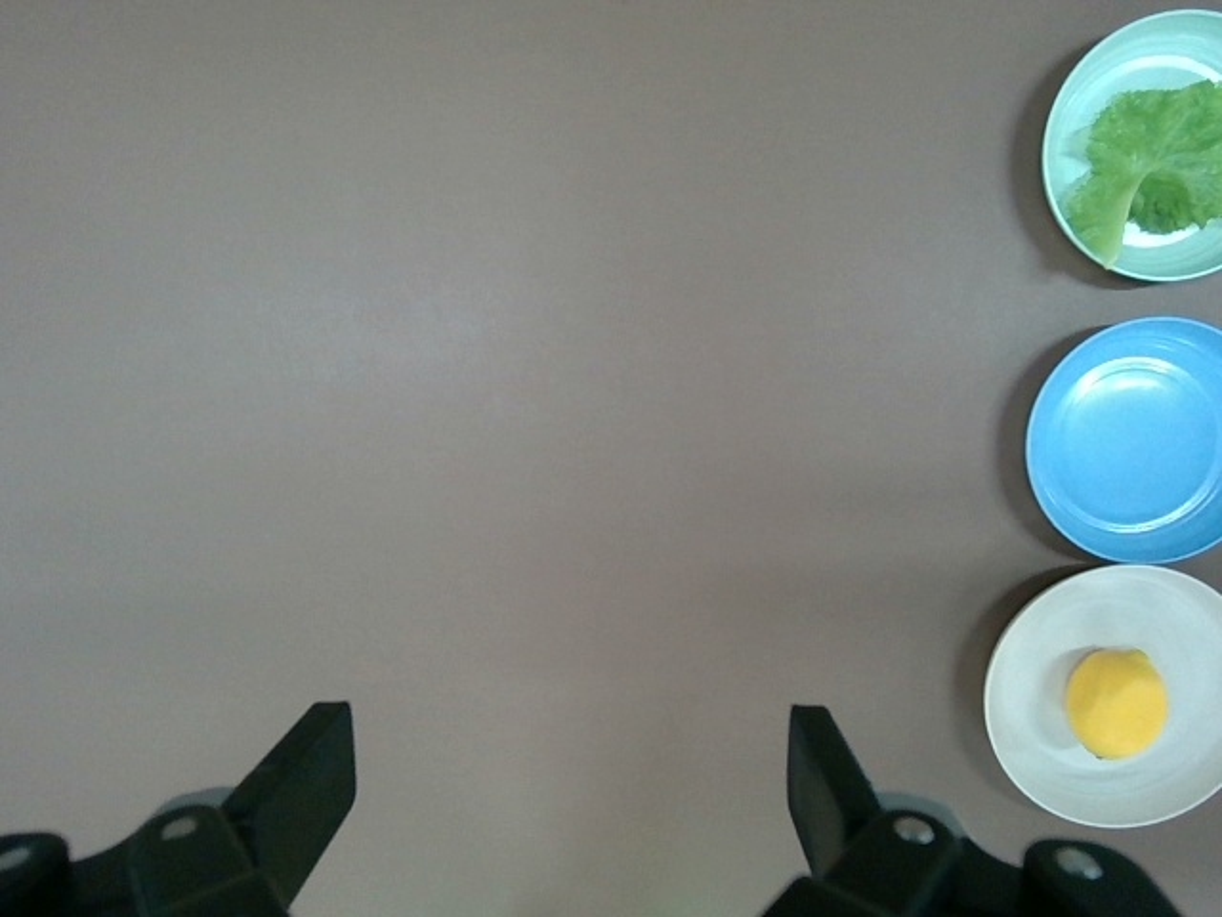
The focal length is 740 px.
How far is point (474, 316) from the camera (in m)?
0.61
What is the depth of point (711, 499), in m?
0.62
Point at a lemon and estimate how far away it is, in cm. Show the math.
Pixel: (1117, 692)
Edges: (1116, 650), (1116, 757)
Size in pixels = 757 - 650 = 107 px
Real size ≈ 8.3 cm
Distance from the camera = focal length × real size / size in pixels = 740 × 8.3 / 107 = 57.4 cm
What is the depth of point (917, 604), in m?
0.63
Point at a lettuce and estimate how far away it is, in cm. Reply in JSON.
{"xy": [1156, 138], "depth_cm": 56.3}
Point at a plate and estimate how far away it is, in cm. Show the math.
Pixel: (1156, 610)
Edges: (1102, 568), (1102, 826)
Size in pixels = 826 - 568 = 258 px
Real size ≈ 22.4 cm
Distance from the camera = focal length × real size / size in pixels = 740 × 22.4 / 258 = 64.2 cm
